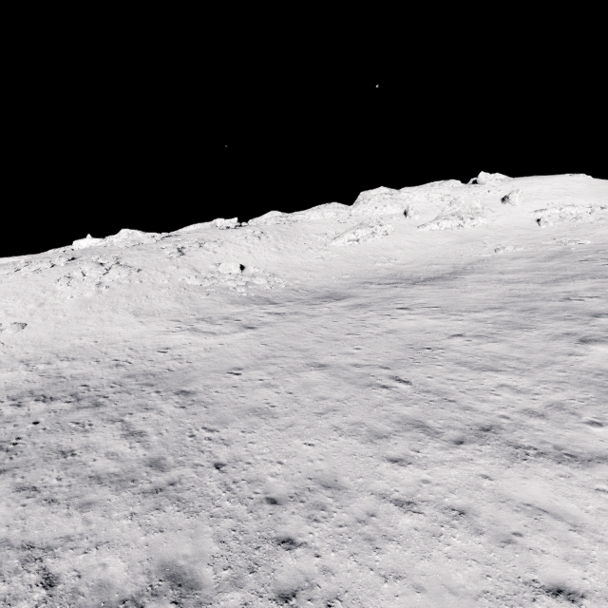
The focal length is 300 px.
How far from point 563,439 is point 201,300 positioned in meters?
26.7

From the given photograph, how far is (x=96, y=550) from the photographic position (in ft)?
24.0

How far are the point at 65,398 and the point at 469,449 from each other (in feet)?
57.5

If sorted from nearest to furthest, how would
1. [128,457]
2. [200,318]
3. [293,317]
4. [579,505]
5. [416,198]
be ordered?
1. [579,505]
2. [128,457]
3. [293,317]
4. [200,318]
5. [416,198]

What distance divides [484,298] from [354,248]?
82.8 ft

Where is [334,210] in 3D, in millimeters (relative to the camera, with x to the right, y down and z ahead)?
(6513, -19738, 64125)

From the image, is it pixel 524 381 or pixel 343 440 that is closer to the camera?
pixel 343 440

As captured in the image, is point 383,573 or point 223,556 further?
point 223,556

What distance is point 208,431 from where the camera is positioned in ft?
37.0

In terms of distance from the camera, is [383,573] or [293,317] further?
[293,317]

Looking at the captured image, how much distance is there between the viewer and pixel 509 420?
11.0m

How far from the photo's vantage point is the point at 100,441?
442 inches

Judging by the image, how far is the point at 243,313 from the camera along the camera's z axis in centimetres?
2570

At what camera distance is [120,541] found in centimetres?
751

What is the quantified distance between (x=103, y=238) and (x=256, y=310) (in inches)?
1524

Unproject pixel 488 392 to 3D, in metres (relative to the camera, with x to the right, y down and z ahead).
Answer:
(7.65, 3.68, 12.59)

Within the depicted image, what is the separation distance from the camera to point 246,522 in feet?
25.7

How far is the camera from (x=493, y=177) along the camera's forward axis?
6512 cm

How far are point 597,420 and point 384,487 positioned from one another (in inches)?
326

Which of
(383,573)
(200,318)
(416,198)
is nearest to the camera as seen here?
(383,573)

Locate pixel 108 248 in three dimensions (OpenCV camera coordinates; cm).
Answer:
(-2769, -788, 4312)

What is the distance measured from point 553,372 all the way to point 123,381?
20.6 meters

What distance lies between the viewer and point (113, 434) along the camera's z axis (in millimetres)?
11539
